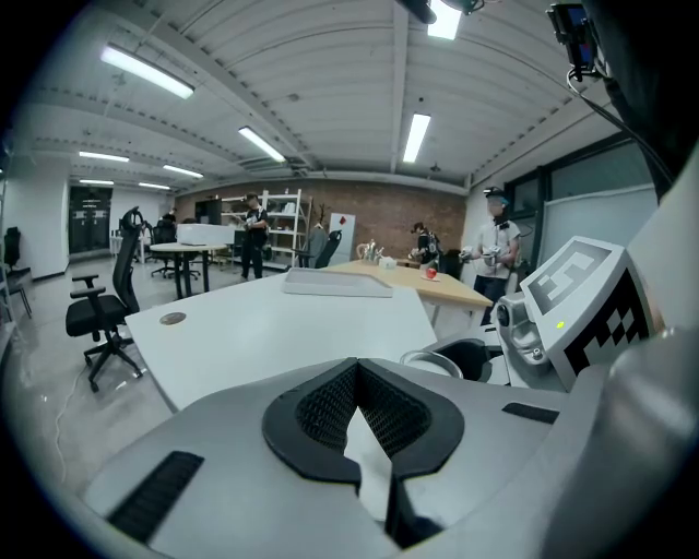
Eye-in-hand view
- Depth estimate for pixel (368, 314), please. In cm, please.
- Approx. 40.9 centimeters.
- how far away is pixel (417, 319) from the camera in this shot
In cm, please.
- Approx. 41.8 centimeters.
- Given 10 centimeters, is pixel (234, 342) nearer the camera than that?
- No.
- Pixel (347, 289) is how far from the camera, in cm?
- Approx. 51.0 centimeters.
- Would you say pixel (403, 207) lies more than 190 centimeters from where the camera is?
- Yes.
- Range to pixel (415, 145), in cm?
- Approx. 194.3 centimeters.
